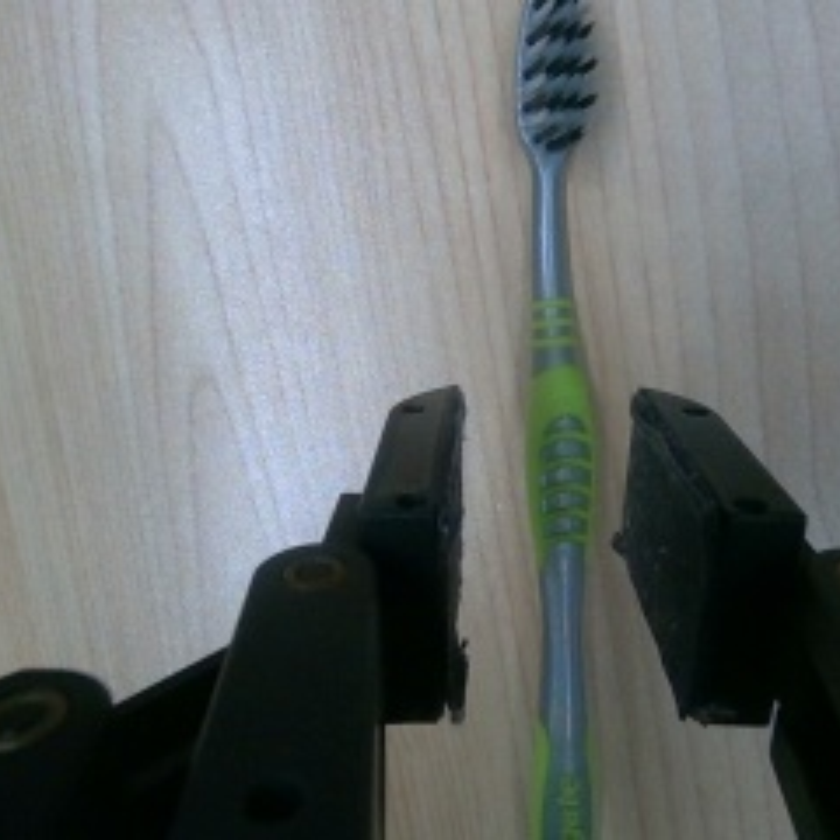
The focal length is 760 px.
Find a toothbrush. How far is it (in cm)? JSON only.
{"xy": [558, 474], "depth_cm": 14.0}
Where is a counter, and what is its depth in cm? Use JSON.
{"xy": [82, 264], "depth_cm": 15.0}
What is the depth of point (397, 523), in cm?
7.3
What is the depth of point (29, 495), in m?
0.157
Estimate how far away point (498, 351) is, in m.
0.149
